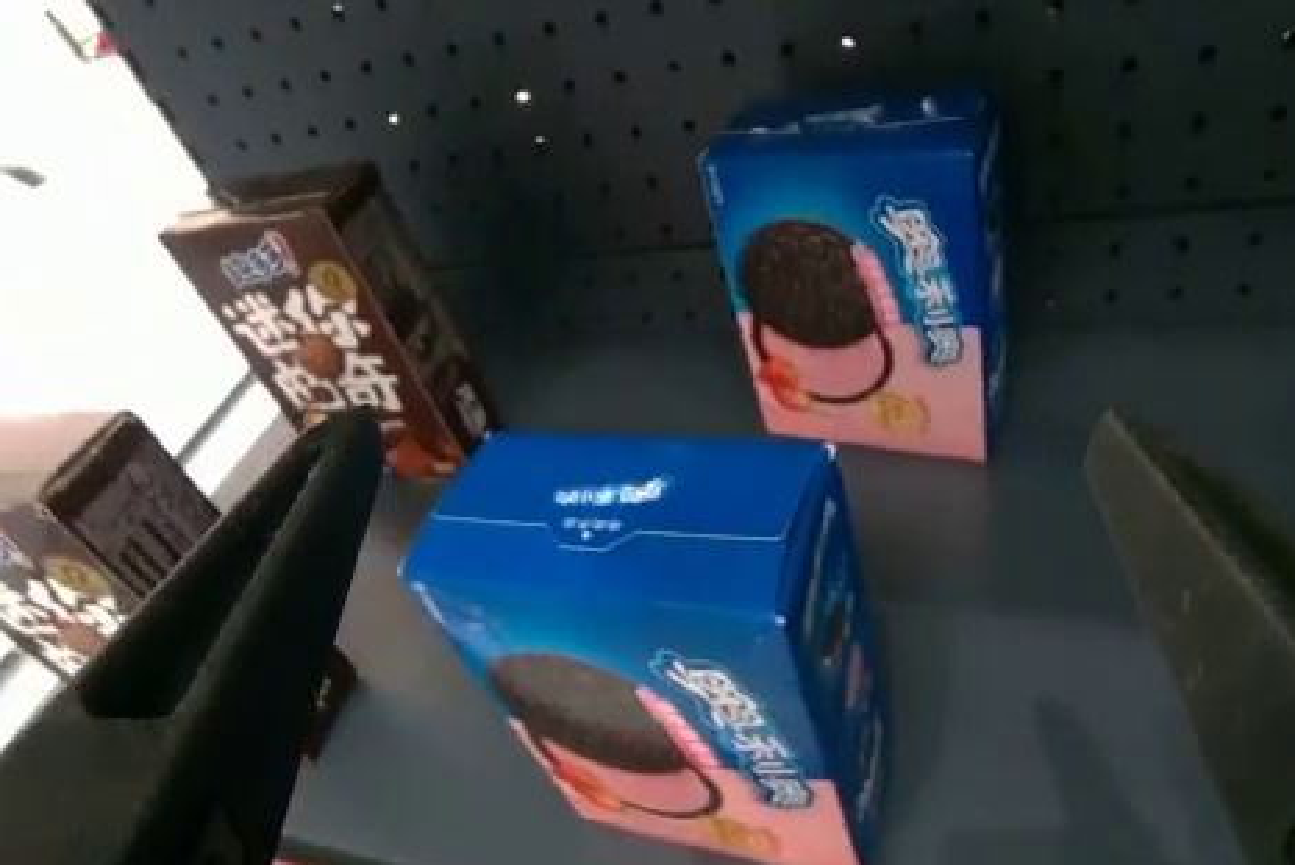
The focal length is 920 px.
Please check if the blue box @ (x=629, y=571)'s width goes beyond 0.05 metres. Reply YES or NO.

YES

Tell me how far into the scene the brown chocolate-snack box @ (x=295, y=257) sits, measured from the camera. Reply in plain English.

The distance between the lens and the brown chocolate-snack box @ (x=295, y=257) is 0.376 metres.

